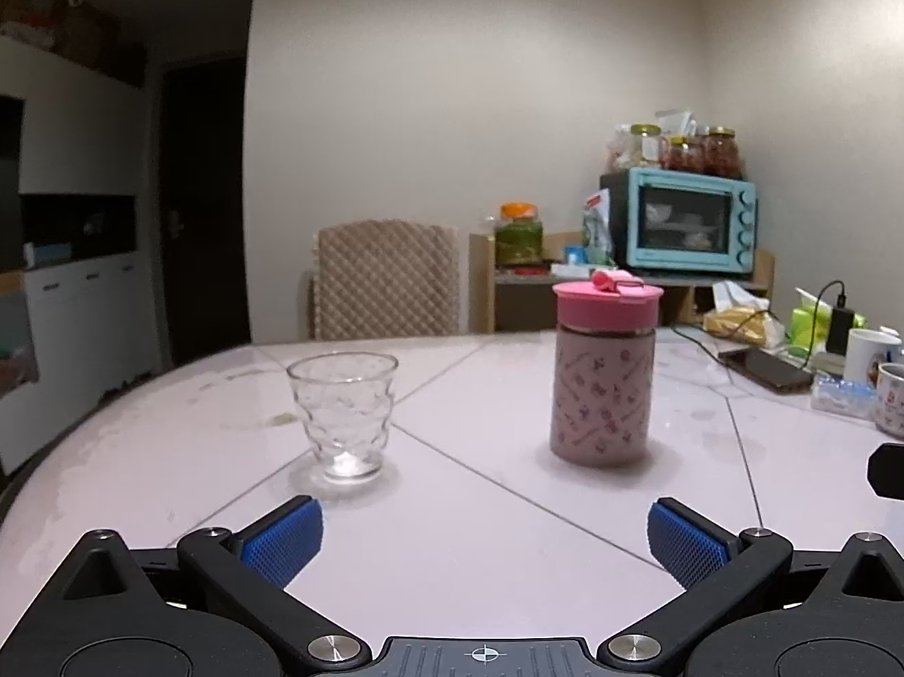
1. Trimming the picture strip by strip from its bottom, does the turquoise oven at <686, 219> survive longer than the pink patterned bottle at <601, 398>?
Yes
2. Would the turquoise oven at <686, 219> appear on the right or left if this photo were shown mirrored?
Left
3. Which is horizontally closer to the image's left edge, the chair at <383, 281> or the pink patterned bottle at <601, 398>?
The chair
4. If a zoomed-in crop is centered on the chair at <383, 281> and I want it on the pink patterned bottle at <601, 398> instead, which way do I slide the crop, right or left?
Right
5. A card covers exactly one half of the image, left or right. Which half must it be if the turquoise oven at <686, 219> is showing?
Left
